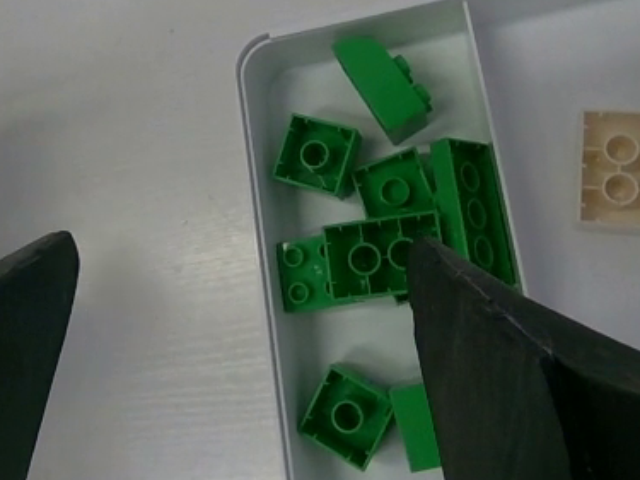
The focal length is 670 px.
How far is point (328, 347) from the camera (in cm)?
30.7
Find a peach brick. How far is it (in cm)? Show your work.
Location: (622, 168)
Opposite edges: (622, 228), (625, 114)
Apparent span = √((625 - 622)² + (228 - 114)²) = 114 px
Actual span ≈ 4.7 cm
Depth = focal length × actual span / apparent span = 670 × 4.7 / 114 = 27.6 cm
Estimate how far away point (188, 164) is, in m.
0.348
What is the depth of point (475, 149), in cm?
29.3
